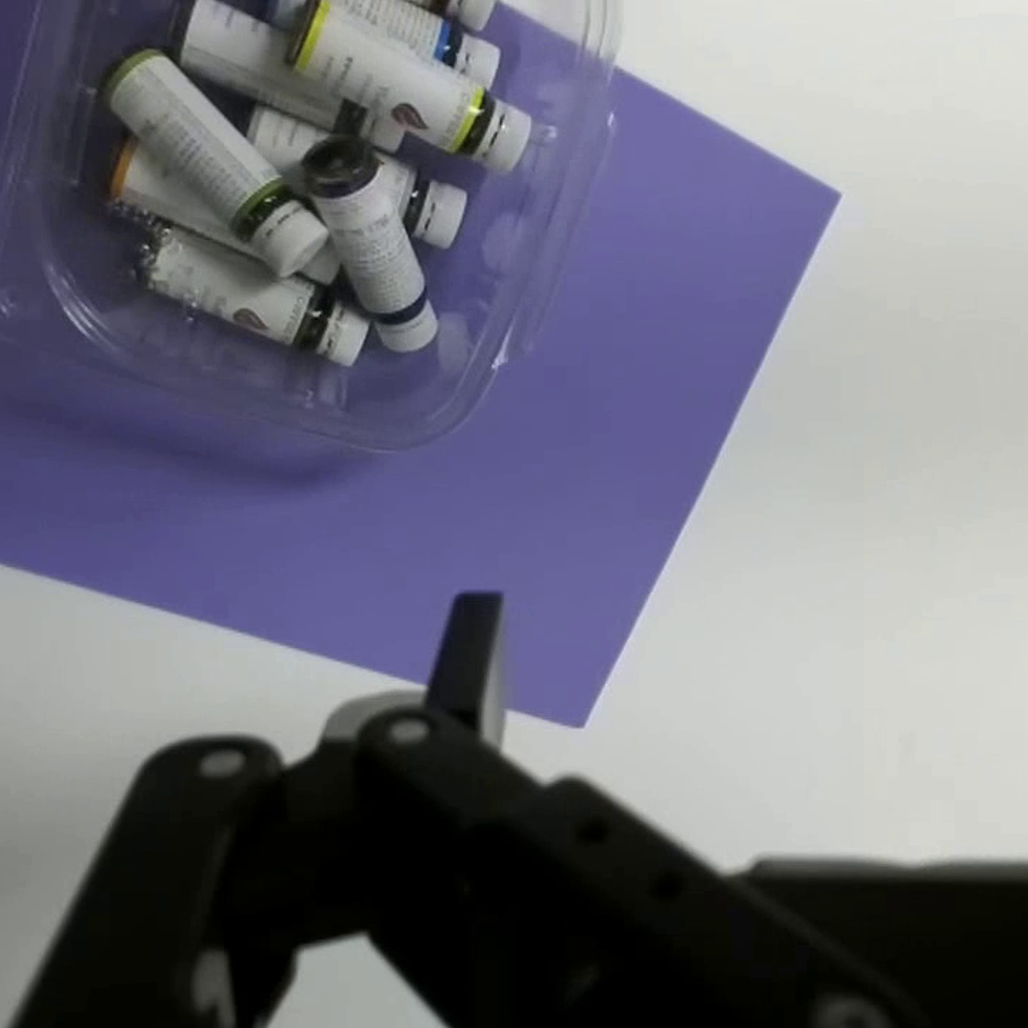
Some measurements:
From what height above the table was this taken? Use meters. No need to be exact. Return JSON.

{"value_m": 0.41}

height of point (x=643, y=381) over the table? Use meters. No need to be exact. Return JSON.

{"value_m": 0.00}

